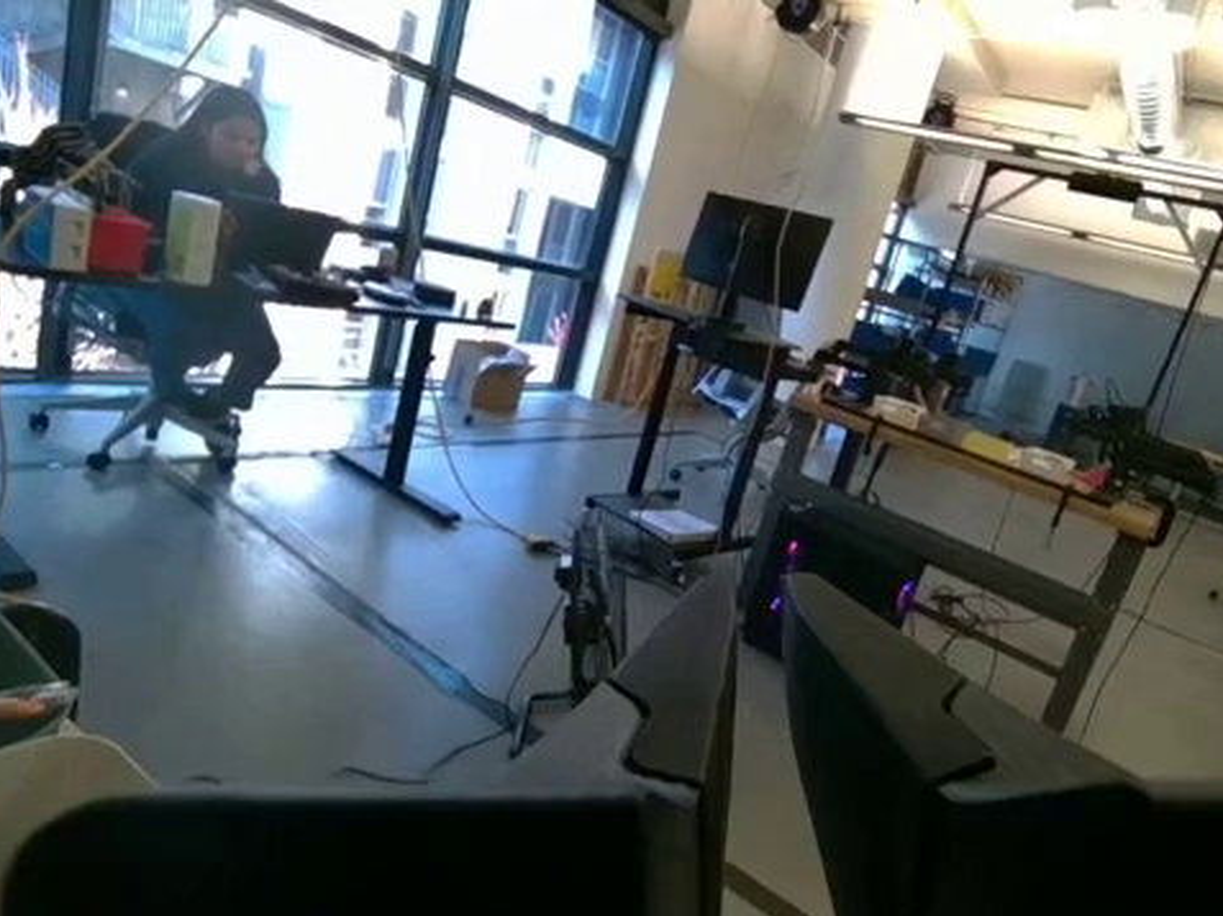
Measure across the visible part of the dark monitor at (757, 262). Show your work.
True size: about 52.1 cm
Edges: (687, 245), (812, 276)
Apparent size = sqrt((812 - 687)^2 + (276 - 245)^2) = 129 px
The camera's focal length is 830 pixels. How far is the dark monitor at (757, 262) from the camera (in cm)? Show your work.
Depth = focal length * true size / apparent size = 830 * 52.1 / 129 = 335.2 cm
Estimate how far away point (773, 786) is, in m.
2.11
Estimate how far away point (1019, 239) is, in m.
4.83
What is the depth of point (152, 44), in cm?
310.9
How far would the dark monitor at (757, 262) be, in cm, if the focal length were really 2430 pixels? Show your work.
Depth = focal length * true size / apparent size = 2430 * 52.1 / 129 = 981.4 cm
